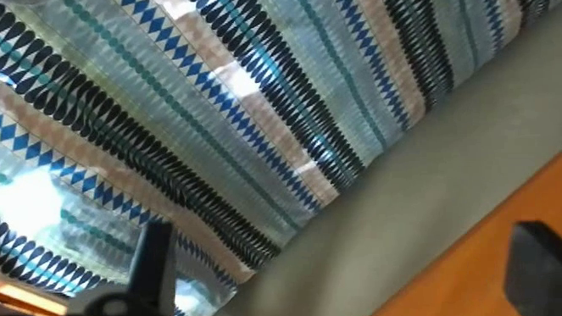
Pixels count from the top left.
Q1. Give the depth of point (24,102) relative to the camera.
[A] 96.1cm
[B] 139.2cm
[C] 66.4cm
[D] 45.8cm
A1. [A]

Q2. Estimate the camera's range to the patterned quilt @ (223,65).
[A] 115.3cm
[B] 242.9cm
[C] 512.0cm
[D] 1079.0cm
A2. [A]

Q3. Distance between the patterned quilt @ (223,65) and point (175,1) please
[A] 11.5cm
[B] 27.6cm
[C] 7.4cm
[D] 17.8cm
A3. [D]

